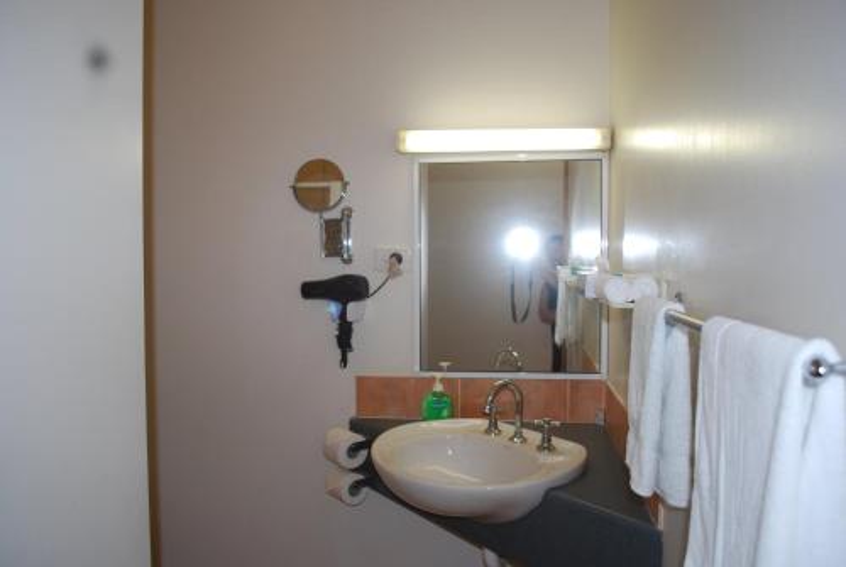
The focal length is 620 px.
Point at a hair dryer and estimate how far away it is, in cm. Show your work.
Pixel: (340, 297)
Opposite edges: (334, 278), (346, 366)
Apparent span = √((346 - 334)² + (366 - 278)²) = 89 px
Actual span ≈ 25.4 cm
Distance from the camera = focal length × actual span / apparent span = 620 × 25.4 / 89 = 176.9 cm
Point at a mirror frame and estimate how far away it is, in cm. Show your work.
Pixel: (423, 251)
Opposite edges: (503, 378), (505, 153)
Apparent span = √((505 - 503)² + (378 - 153)²) = 225 px
Actual span ≈ 65.8 cm
Distance from the camera = focal length × actual span / apparent span = 620 × 65.8 / 225 = 181.3 cm
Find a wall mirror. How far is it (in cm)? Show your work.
Pixel: (510, 263)
Opposite edges: (501, 373), (516, 156)
Apparent span = √((516 - 501)² + (373 - 156)²) = 218 px
Actual span ≈ 62.4 cm
Distance from the camera = focal length × actual span / apparent span = 620 × 62.4 / 218 = 177.5 cm
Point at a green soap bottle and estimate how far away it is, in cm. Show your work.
Pixel: (437, 400)
Opposite edges: (433, 418), (444, 363)
Apparent span = √((444 - 433)² + (418 - 363)²) = 56 px
Actual span ≈ 16.1 cm
Distance from the camera = focal length × actual span / apparent span = 620 × 16.1 / 56 = 178.2 cm
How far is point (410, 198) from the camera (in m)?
1.795
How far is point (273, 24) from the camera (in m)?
1.830
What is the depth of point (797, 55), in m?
0.828
